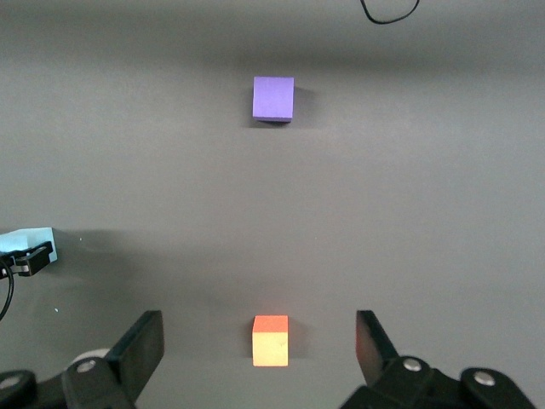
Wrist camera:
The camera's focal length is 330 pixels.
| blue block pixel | (26, 240) |
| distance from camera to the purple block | 50.2 cm |
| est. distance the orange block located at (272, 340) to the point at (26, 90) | 60.7 cm |
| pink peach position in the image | Not found |
